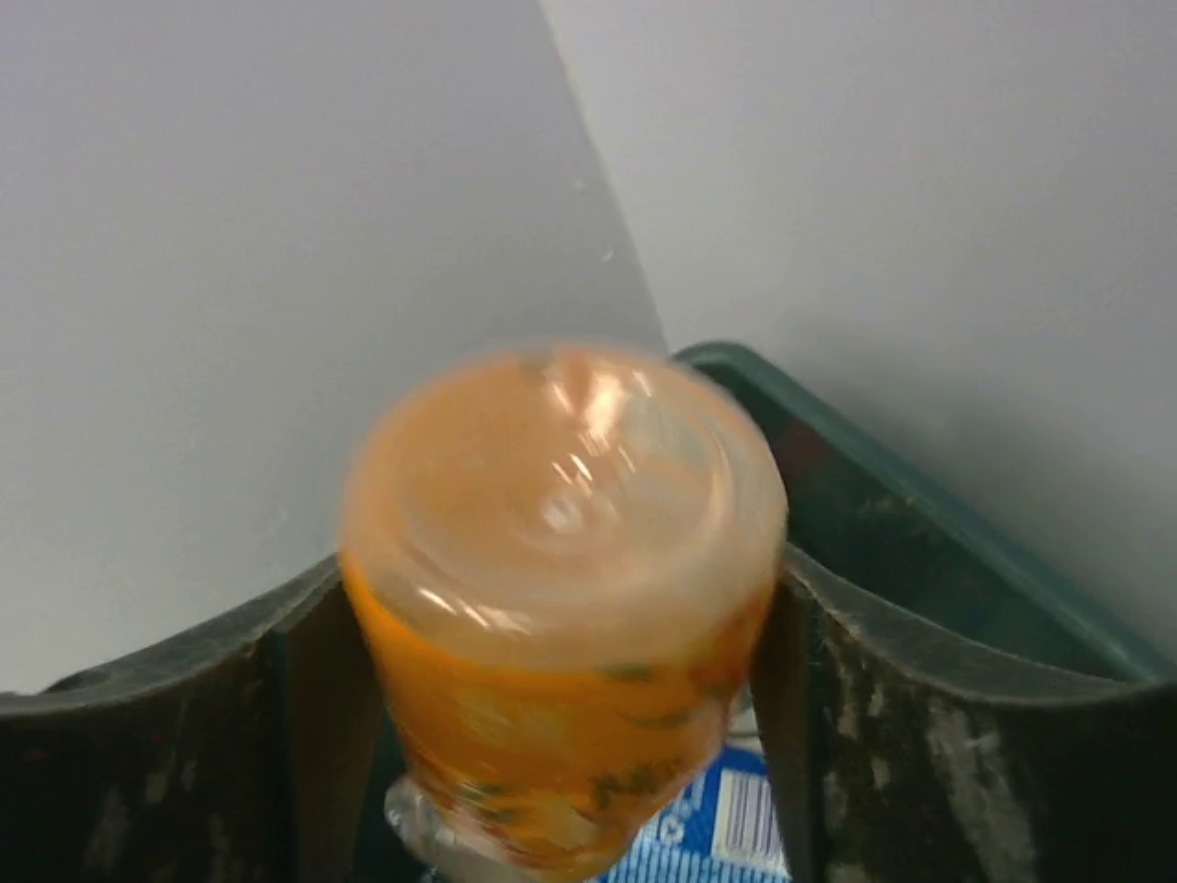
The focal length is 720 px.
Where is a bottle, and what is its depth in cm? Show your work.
Position in the image: (561, 547)
Edge pixels: (343, 566), (751, 653)
Apparent span = sqrt((751 - 343)**2 + (653 - 566)**2) = 417 px
Real span ~ 6.8 cm
Depth = focal length * real span / apparent span = 720 * 6.8 / 417 = 11.7 cm
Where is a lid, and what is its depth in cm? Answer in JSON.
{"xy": [558, 506], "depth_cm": 12.8}
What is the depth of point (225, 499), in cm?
33.6
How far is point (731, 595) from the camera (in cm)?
11.6
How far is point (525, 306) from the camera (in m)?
0.375
